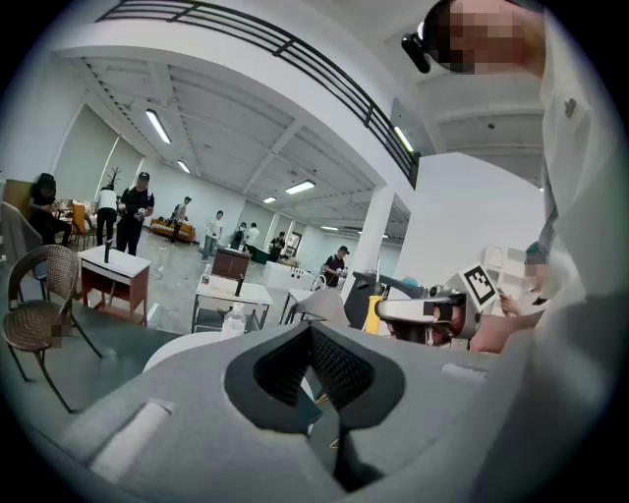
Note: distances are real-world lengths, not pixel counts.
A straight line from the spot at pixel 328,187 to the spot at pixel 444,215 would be 2.45 m long.
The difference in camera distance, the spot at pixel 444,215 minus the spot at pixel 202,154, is -1.22 m.
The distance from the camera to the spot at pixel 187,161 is 3.34 m.
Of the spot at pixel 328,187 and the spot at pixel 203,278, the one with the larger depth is the spot at pixel 328,187.
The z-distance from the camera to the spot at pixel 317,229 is 5.11 m.
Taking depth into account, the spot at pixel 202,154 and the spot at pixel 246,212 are 2.44 m apart.
